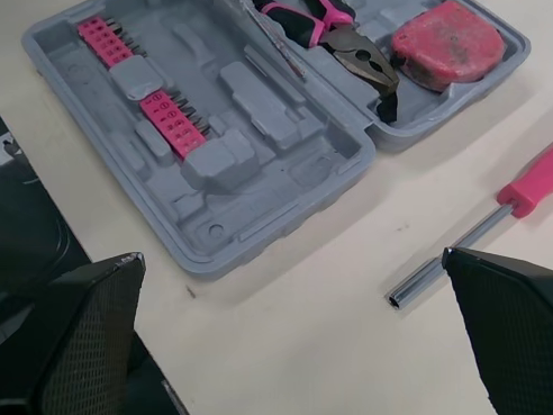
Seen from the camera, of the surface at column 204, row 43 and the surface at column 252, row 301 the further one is the surface at column 204, row 43.
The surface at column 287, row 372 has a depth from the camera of 200 mm.
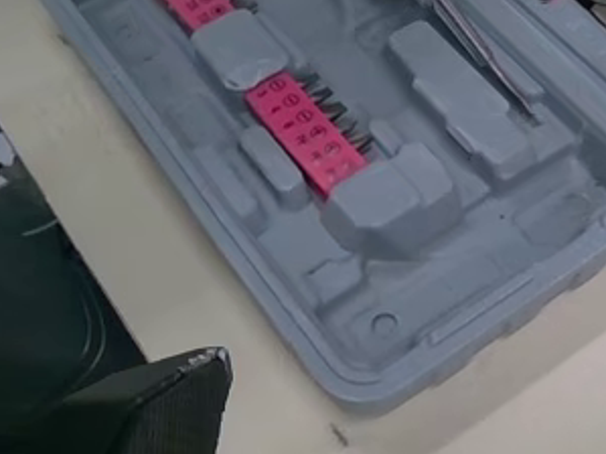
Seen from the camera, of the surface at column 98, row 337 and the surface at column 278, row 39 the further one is the surface at column 98, row 337.
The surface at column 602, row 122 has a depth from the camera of 238 mm.
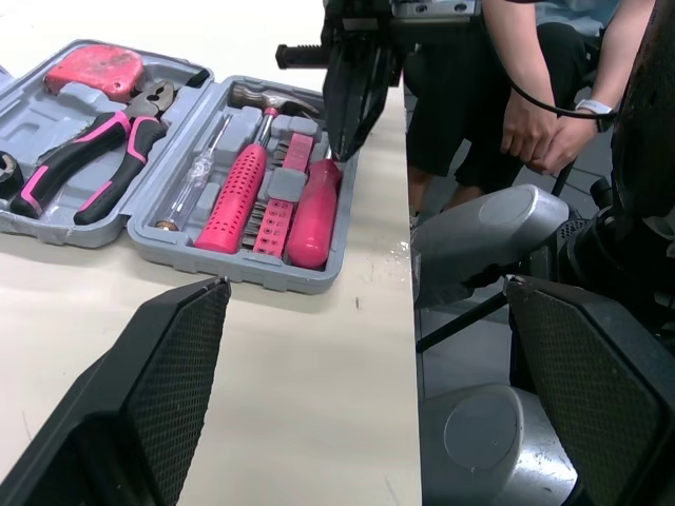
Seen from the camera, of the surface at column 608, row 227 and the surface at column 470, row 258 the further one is the surface at column 470, row 258.
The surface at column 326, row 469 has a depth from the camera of 179 mm.
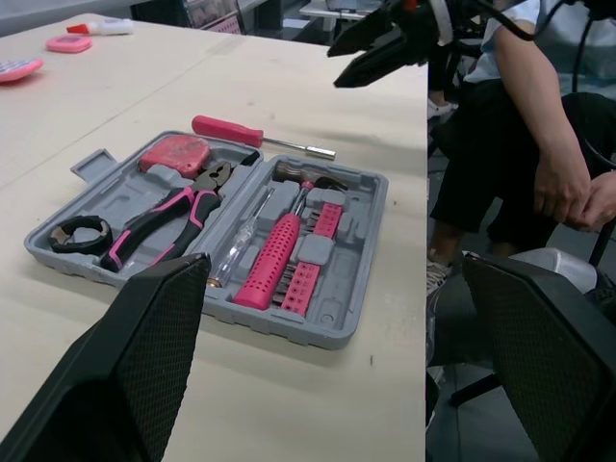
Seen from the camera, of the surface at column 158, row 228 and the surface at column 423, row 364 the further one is the surface at column 158, row 228.
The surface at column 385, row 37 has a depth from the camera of 386 mm.
